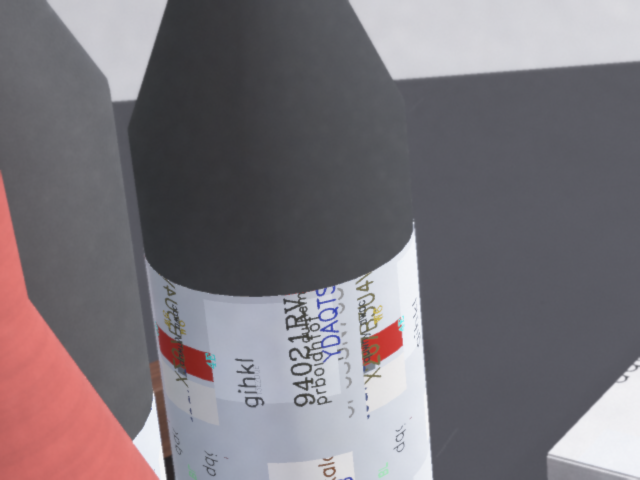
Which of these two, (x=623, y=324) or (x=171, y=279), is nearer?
(x=171, y=279)

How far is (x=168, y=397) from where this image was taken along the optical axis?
558mm

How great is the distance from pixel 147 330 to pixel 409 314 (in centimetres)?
29.8

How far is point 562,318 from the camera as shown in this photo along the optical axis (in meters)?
0.805

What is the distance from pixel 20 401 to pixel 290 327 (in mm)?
204

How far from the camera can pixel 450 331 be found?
2.635 ft

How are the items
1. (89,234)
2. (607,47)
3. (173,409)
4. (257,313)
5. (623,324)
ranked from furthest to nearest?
(607,47) → (623,324) → (173,409) → (257,313) → (89,234)

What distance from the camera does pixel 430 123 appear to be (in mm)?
1002

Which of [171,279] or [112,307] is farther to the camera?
[171,279]

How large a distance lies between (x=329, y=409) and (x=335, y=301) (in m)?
0.032

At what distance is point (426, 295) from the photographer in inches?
32.81

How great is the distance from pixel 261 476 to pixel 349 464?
0.081 feet

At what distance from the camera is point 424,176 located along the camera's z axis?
37.16 inches

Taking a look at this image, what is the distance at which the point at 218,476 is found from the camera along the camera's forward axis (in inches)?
21.65

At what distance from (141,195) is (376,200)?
64mm

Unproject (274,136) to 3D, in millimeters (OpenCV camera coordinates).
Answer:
(-12, -26, 502)

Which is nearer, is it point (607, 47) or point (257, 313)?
point (257, 313)

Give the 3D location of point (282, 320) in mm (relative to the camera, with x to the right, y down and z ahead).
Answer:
(-10, 21, 521)

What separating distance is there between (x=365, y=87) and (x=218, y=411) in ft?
0.324

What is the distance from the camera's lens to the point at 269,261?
513mm

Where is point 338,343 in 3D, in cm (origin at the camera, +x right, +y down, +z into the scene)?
(0.5, 2.8, 52.7)

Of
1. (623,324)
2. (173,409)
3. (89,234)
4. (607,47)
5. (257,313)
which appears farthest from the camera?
(607,47)

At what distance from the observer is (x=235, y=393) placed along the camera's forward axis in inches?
21.00
